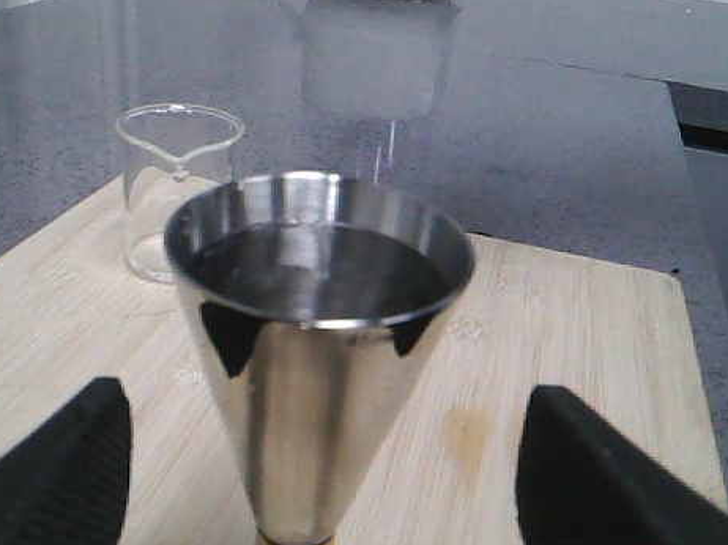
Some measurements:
In its own frame, the gripper should go toward the jigger by 0.1 inches left and 0.5 inches up.
The along-axis distance from the fingertips to the jigger works out to 1.0 inches.
